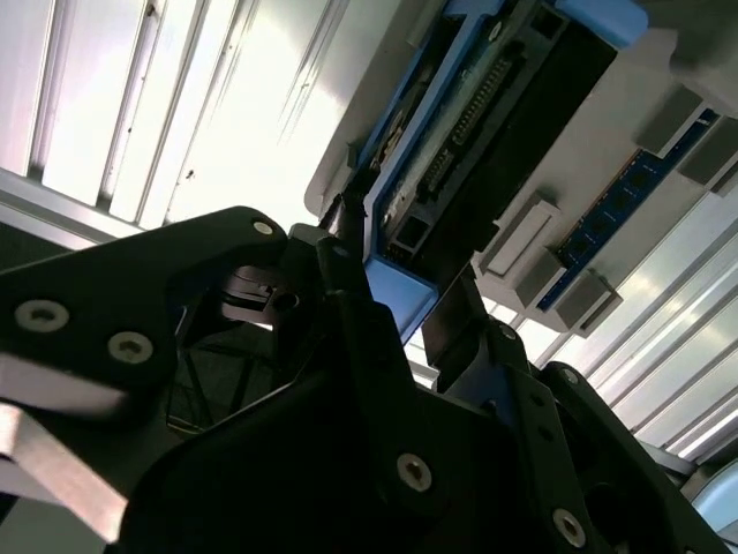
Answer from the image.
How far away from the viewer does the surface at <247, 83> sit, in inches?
9.7 in.

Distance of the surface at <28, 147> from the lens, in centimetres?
26.0 cm.

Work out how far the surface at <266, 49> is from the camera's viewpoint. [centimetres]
23.7 cm.

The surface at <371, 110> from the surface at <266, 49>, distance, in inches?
2.5 in.

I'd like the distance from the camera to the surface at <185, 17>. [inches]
9.0 in.

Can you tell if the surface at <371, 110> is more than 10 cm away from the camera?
Yes.

